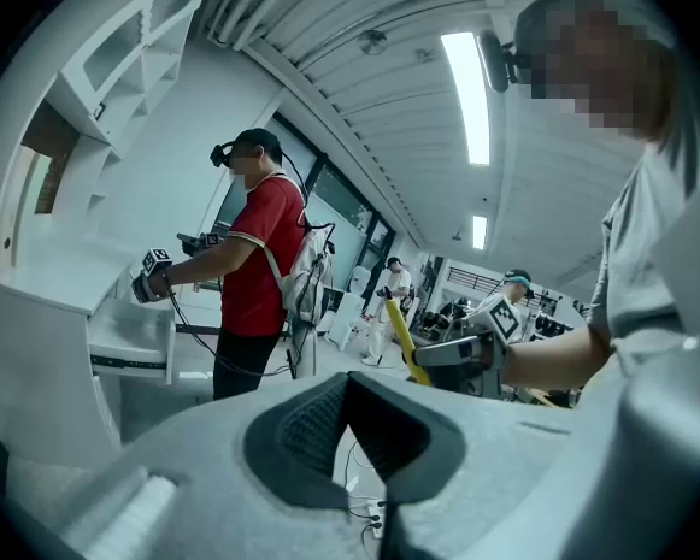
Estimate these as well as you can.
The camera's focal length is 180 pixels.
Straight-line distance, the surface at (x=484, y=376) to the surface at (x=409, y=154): 267.1cm.
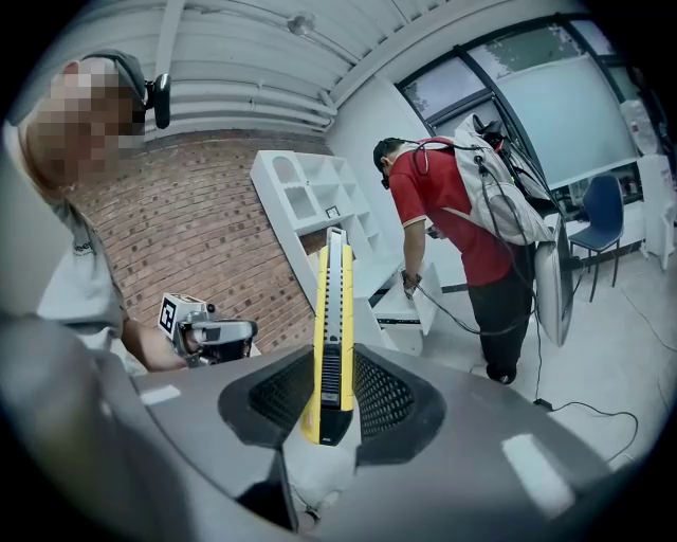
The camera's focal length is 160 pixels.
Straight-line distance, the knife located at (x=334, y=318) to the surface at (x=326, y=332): 1.2cm.
